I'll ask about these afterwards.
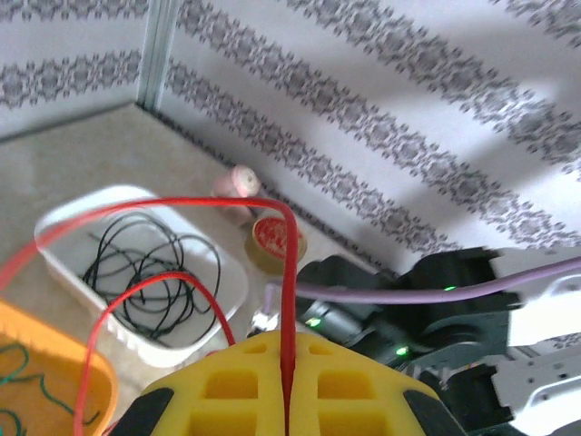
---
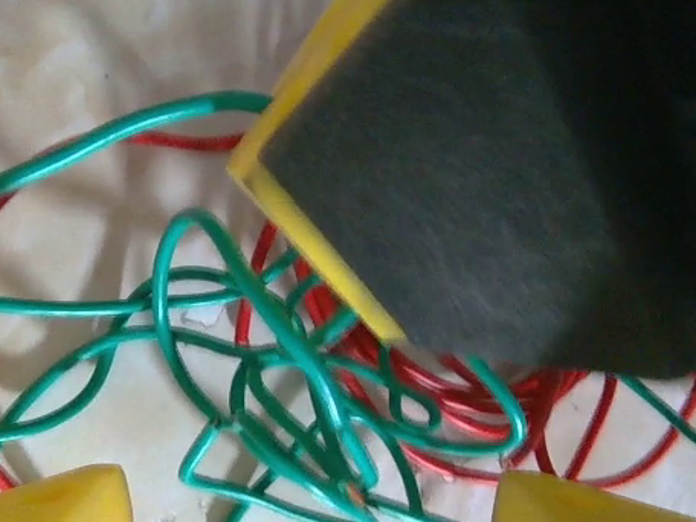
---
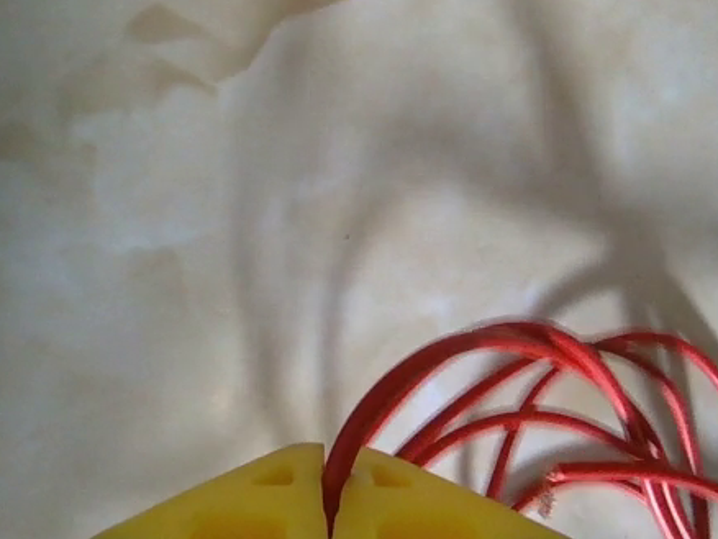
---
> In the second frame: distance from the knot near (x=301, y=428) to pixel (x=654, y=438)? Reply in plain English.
roughly 121mm
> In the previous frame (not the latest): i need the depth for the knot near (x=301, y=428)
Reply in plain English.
125mm.
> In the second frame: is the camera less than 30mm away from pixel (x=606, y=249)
No
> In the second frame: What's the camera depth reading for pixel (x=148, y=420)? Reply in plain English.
The camera is 130mm from pixel (x=148, y=420).
